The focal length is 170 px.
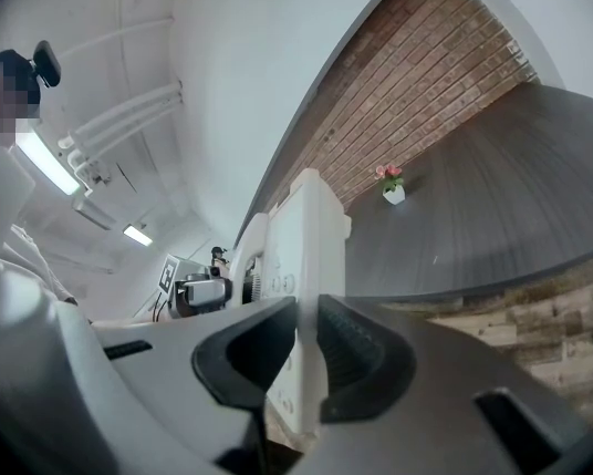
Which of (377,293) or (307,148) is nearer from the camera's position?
(377,293)

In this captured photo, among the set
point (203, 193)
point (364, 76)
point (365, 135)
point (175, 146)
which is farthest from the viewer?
point (203, 193)

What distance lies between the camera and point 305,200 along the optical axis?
0.13m

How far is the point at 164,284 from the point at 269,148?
3.820 feet

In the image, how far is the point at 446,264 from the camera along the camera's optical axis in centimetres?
26.6

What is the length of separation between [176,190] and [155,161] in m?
1.11

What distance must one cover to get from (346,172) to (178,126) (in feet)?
7.44

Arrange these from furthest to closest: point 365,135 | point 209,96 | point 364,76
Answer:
point 209,96, point 365,135, point 364,76

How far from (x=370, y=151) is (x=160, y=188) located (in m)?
3.49

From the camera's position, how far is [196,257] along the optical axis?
13.481ft

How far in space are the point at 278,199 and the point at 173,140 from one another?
1.98 metres

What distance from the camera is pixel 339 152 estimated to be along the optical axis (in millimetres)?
987

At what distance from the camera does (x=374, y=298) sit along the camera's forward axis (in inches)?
15.13

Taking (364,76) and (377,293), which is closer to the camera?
(377,293)

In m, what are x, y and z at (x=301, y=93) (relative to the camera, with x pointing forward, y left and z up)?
(0.699, -0.016, 0.762)

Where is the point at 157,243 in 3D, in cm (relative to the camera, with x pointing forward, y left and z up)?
(370.8, 360.4, -23.4)

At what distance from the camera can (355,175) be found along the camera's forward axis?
1.04 m

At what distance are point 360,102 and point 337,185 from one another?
60.7 centimetres

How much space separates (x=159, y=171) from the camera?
2247mm

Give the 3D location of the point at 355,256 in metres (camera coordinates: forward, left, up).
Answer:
(0.606, -0.221, -0.074)

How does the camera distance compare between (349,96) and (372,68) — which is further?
(349,96)

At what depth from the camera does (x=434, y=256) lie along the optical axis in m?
0.31

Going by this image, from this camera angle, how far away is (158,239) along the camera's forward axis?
3734mm
